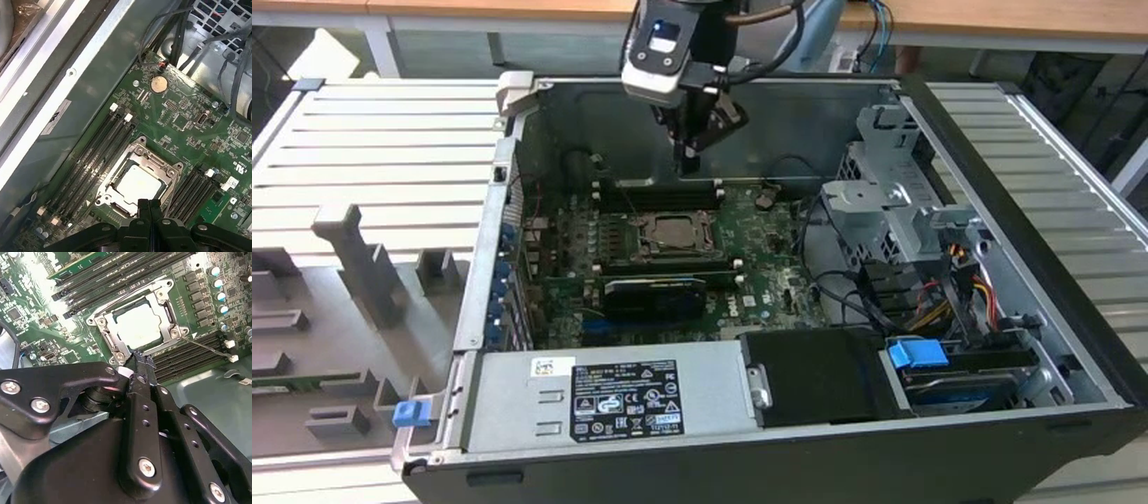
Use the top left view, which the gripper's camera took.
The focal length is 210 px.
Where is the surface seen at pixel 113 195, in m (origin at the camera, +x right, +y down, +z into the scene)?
(-0.015, 0.083, 0.249)

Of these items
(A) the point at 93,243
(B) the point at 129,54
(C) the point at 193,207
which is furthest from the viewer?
(C) the point at 193,207

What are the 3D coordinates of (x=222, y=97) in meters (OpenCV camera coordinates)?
(0.126, -0.037, 0.264)

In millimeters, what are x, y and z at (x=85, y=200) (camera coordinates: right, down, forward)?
(-50, 92, 257)

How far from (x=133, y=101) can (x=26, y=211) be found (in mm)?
185

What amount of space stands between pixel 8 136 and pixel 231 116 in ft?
0.783

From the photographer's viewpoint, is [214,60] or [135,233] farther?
[214,60]

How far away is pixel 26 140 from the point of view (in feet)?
0.358

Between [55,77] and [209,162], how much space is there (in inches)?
8.34

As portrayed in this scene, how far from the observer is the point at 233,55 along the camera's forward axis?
26.1 centimetres

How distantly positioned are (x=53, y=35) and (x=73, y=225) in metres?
0.249

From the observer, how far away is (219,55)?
0.265 m

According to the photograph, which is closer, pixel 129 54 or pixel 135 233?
pixel 135 233

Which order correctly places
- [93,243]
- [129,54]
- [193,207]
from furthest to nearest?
1. [193,207]
2. [129,54]
3. [93,243]

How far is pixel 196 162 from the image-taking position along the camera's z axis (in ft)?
0.828

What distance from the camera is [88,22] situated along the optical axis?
0.107 m

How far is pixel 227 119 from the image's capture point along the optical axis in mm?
251

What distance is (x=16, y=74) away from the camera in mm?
288

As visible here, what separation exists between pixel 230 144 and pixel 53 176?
0.730ft

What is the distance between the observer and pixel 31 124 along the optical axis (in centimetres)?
10.9

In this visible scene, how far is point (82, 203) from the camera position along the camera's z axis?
0.257 meters

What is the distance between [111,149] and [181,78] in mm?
123

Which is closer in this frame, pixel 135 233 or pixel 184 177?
pixel 135 233
